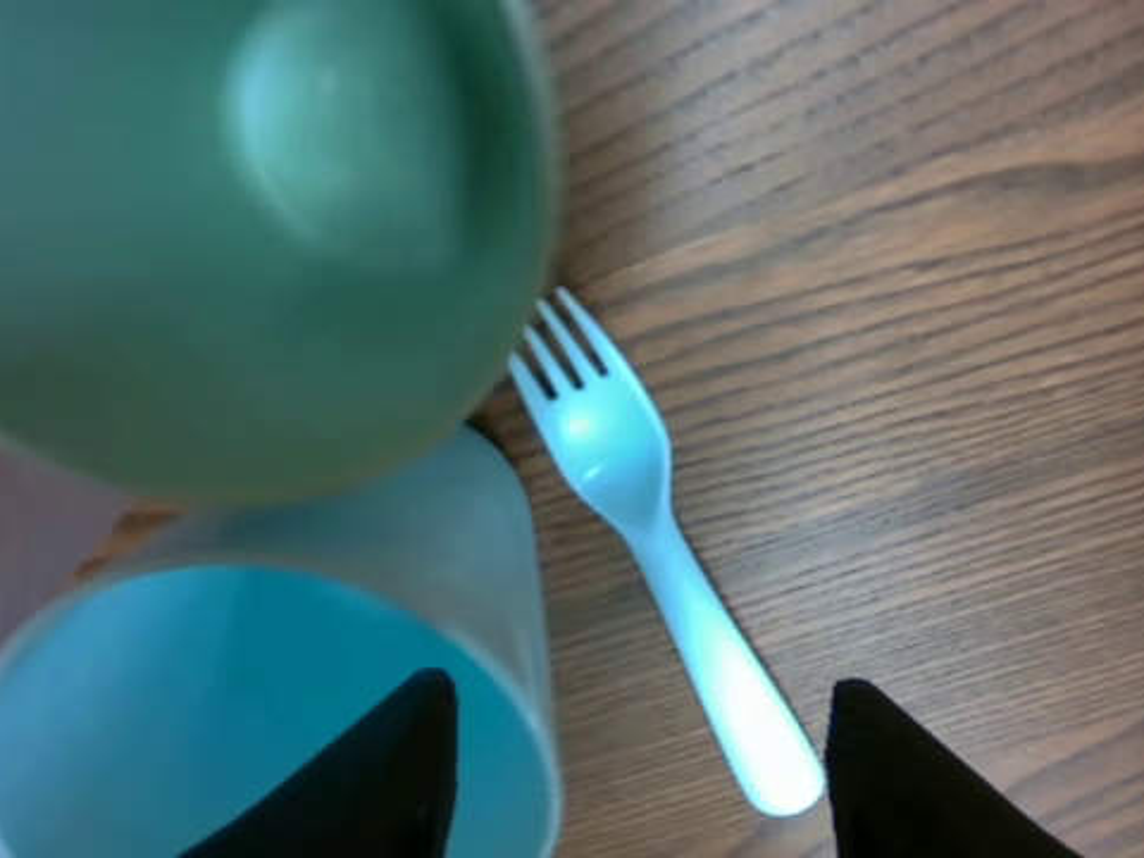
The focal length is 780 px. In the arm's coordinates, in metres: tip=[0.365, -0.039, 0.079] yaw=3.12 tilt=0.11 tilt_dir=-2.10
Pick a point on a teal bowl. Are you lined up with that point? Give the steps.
Teal bowl: pixel (220, 191)
Going straight down, the gripper lands at: (625, 457)
Error right in the picture: about -0.074 m
Error up in the picture: about 0.056 m
Picture right, in the arm's axes = (cos(yaw), sin(yaw)) = (cos(3.12), sin(3.12)) = (-1.000, 0.022)
Picture up, in the arm's axes = (-sin(yaw), cos(yaw)) = (-0.022, -1.000)
Move = error right * picture right + error up * picture up = -0.074 * (-1.000, 0.022) + 0.056 * (-0.022, -1.000) = (0.073, -0.058) m
Target = tip + move = (0.365, -0.039) + (0.073, -0.058) = (0.438, -0.097) m
Distance to move = sqrt(0.073^2 + (-0.058)^2) = 0.093 m
Lined up (within 0.02 m)? 0.093 >= 0.02, so no
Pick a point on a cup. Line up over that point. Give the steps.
Cup: pixel (194, 675)
Going straight down, the gripper lands at: (625, 457)
Error right in the picture: about -0.078 m
Error up in the picture: about -0.024 m
Picture right, in the arm's axes = (cos(yaw), sin(yaw)) = (cos(3.12), sin(3.12)) = (-1.000, 0.022)
Picture up, in the arm's axes = (-sin(yaw), cos(yaw)) = (-0.022, -1.000)
Move = error right * picture right + error up * picture up = -0.078 * (-1.000, 0.022) + (-0.024) * (-0.022, -1.000) = (0.079, 0.022) m
Target = tip + move = (0.365, -0.039) + (0.079, 0.022) = (0.444, -0.017) m
Distance to move = sqrt(0.079^2 + 0.022^2) = 0.082 m
Lined up already (within 0.02 m)? 0.082 >= 0.02, so no
